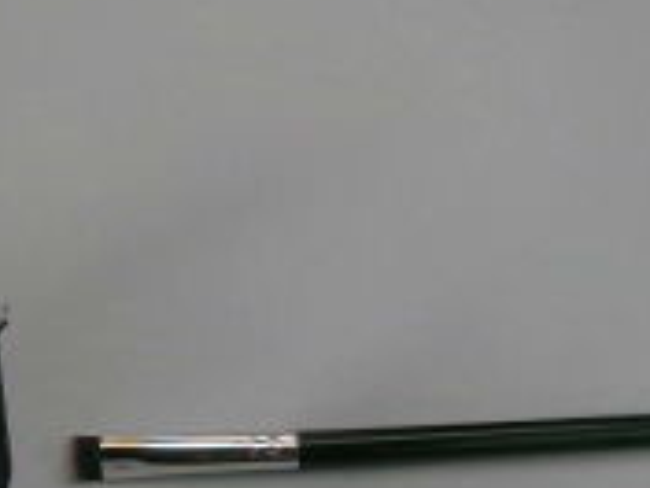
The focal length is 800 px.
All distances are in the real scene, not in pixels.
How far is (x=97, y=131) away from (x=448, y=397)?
0.122 m

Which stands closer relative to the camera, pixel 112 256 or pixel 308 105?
pixel 112 256

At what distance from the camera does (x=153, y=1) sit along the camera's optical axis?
0.262m

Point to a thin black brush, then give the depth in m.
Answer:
(374, 445), 0.168 m

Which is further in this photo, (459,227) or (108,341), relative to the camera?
(459,227)

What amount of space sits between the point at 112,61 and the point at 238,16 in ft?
0.142

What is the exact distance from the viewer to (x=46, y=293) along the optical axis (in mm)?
189

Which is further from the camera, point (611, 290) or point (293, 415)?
point (611, 290)

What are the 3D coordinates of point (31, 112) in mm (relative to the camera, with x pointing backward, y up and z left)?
(-227, 37, 85)

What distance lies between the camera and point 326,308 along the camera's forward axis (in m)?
0.192

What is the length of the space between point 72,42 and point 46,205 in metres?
0.066

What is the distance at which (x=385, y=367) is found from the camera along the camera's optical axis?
0.183 m

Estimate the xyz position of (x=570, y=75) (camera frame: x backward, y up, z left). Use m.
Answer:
(-0.249, 0.050, -0.073)

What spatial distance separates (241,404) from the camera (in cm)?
17.4

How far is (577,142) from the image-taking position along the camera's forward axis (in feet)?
0.760

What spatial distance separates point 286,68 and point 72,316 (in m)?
0.103

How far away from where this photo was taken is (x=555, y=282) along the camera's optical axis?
201 mm

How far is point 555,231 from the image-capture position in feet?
0.692
